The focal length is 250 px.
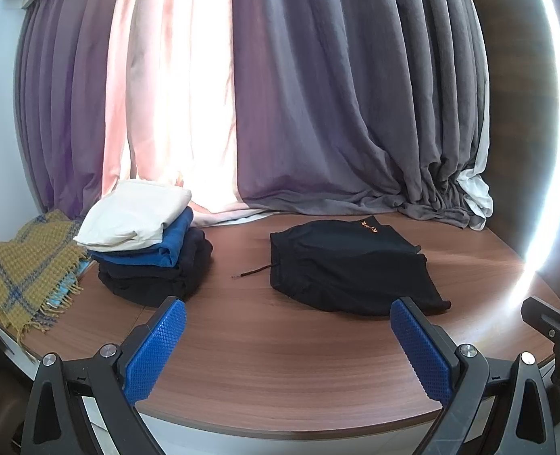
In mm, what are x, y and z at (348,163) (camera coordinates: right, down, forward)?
(204, -191, 697)

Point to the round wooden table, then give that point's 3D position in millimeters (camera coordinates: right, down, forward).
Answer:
(274, 362), at (-9, 188, 311)

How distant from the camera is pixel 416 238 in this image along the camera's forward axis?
0.571 metres

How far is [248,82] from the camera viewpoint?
0.574 m

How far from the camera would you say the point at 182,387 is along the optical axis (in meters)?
0.270

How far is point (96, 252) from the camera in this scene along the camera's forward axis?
15.57 inches

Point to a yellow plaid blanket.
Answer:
(21, 264)

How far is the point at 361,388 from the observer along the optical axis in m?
0.256

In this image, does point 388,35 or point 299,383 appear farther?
point 388,35

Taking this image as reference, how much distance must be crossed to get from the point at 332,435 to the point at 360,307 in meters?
0.210

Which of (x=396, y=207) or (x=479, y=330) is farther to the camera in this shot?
(x=396, y=207)

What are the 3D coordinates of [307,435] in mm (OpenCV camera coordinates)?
(28, 243, 211)

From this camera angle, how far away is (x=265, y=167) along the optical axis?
2.200ft

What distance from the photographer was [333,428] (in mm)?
212

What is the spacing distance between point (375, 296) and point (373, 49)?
58.8cm

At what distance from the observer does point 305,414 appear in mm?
233

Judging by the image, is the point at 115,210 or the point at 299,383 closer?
the point at 299,383

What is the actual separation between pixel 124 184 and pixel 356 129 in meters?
0.592

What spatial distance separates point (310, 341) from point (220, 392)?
0.151 meters
